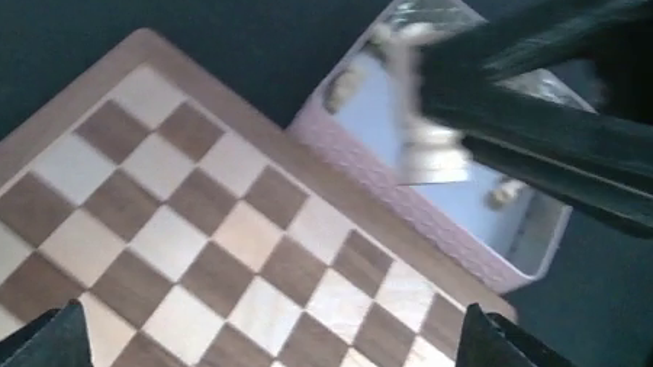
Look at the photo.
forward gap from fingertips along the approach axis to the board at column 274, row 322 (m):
0.148
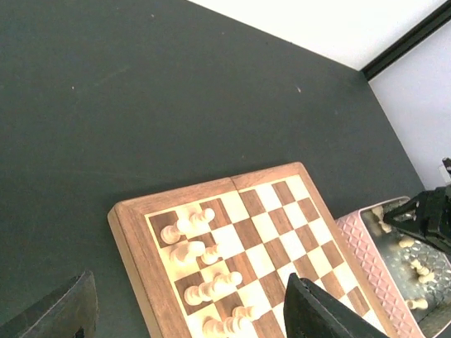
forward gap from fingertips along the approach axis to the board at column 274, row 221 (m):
0.246
